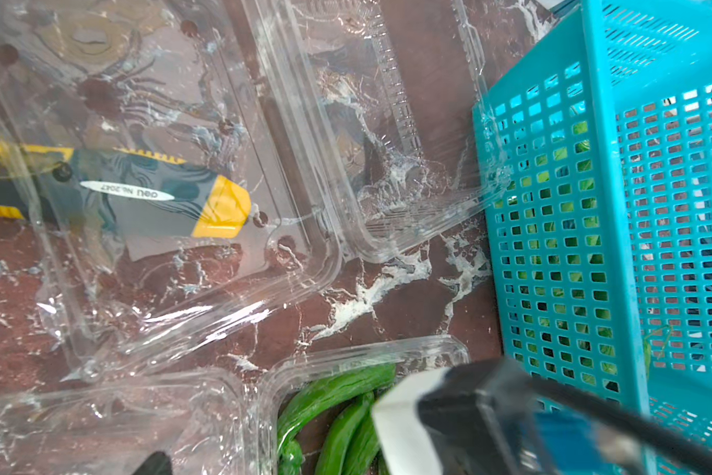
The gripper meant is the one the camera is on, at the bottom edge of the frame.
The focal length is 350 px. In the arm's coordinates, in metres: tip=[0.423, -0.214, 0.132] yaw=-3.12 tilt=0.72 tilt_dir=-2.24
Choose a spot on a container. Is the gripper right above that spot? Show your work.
Container: at (427, 352)
Where the gripper would land: (206, 378)
Gap right in the image ≈ 0.163 m
Gap up in the image ≈ -0.001 m
Image right, in the arm's axes = (cos(yaw), sin(yaw)) = (cos(-3.12), sin(-3.12)) = (-1.000, -0.022)
Image up, in the arm's axes = (-sin(yaw), cos(yaw)) = (0.022, -1.000)
Move = gap right × image right + gap up × image up = 0.163 × (-1.000, -0.022) + (-0.001) × (0.022, -1.000) = (-0.163, -0.003) m
New position = tip + move = (0.423, -0.214) + (-0.163, -0.003) = (0.260, -0.217) m
Distance to move = √((-0.163)² + (-0.003)²) = 0.163 m
Lined up (within 0.02 m)? 0.163 ≥ 0.02, so no
